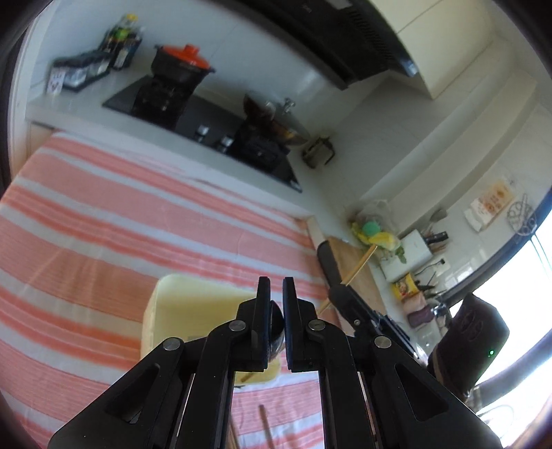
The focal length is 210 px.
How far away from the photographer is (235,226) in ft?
1.75

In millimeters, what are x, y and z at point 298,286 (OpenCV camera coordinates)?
(64, 151, 544)

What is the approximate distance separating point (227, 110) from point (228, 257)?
0.75 metres

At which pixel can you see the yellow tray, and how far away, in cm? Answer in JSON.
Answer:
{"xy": [179, 311], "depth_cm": 22.1}

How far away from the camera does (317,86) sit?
905mm

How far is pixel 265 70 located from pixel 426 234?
108.6 centimetres

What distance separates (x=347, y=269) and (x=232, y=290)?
456 millimetres

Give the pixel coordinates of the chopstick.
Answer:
(359, 266)

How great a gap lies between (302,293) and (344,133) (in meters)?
0.91

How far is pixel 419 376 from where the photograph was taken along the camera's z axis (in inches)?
1.71

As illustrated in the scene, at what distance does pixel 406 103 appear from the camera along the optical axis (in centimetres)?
75.2

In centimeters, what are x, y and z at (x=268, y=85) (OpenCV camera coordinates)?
(-2.8, -69.3, 86.4)

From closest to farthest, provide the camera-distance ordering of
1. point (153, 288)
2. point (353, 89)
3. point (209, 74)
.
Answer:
point (153, 288)
point (209, 74)
point (353, 89)

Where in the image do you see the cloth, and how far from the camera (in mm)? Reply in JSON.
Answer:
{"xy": [104, 225], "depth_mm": 294}

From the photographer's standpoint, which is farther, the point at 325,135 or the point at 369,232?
the point at 325,135

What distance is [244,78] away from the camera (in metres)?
0.81

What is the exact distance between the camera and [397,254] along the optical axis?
85.9 centimetres

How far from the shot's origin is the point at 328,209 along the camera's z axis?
34.87 inches

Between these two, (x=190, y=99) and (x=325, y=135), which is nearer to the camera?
(x=190, y=99)

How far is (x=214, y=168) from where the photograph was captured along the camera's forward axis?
0.54m
